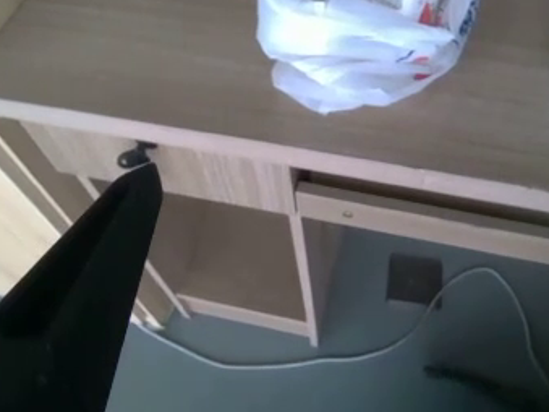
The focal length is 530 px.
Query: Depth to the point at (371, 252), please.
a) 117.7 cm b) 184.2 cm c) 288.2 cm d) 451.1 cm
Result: a)
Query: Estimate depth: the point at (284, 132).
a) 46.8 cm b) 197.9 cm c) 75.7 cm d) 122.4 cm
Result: a)
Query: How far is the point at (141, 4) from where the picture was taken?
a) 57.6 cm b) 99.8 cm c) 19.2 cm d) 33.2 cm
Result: a)
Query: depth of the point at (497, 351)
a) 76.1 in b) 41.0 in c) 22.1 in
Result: b)
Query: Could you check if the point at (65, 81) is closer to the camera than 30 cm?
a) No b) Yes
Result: a)
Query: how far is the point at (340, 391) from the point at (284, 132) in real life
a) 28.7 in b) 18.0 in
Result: a)
